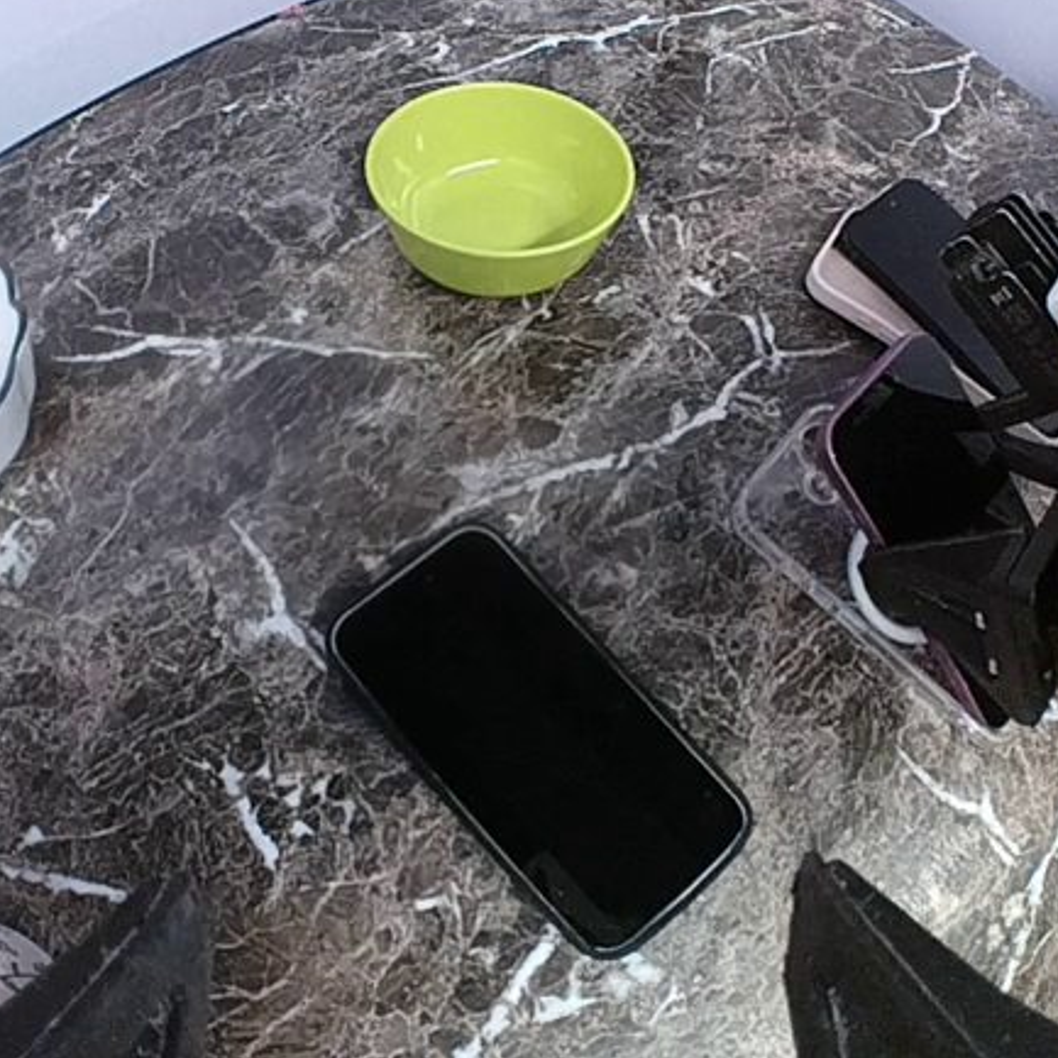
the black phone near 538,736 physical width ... 7.4 cm
